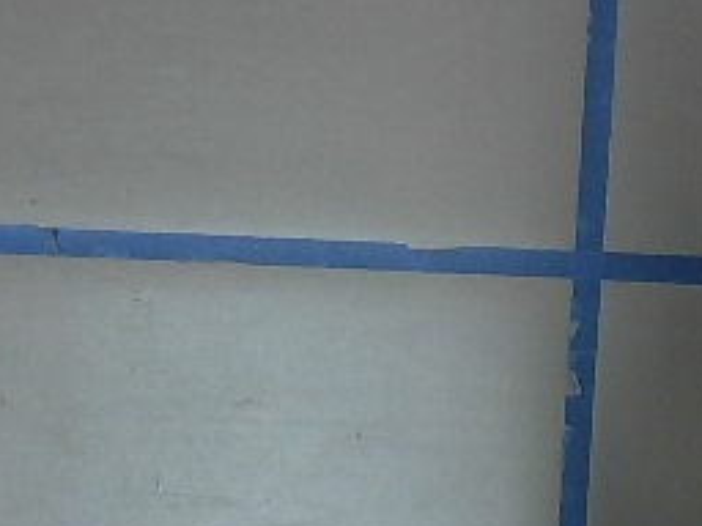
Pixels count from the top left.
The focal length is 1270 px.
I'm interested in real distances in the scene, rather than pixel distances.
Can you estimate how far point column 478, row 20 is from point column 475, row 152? approximately 45 mm
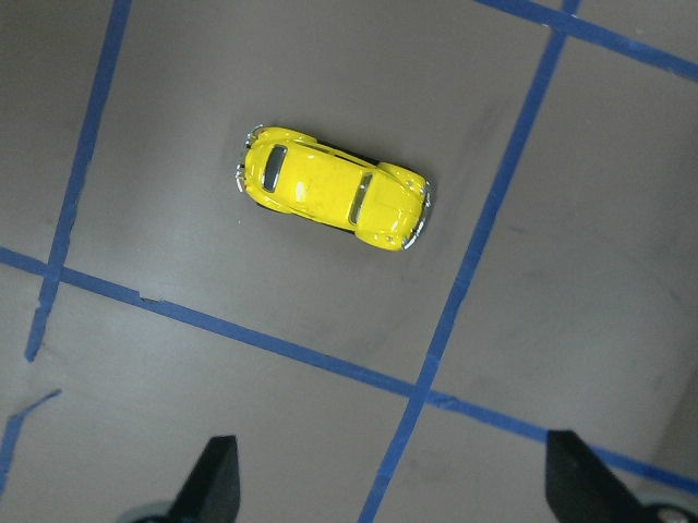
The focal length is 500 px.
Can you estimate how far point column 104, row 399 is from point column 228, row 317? approximately 102 mm
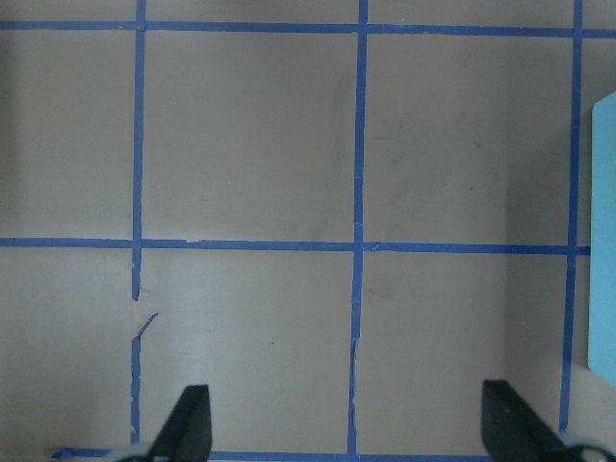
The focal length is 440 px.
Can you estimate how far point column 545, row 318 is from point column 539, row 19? approximately 329 mm
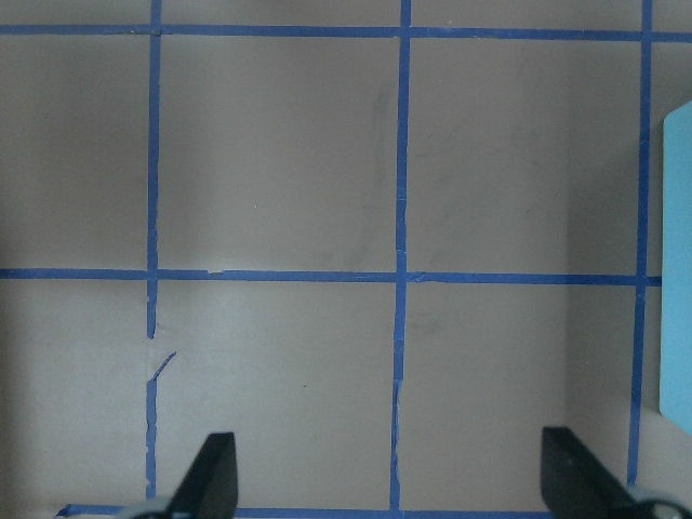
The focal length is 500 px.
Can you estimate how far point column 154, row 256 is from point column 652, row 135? approximately 505 mm
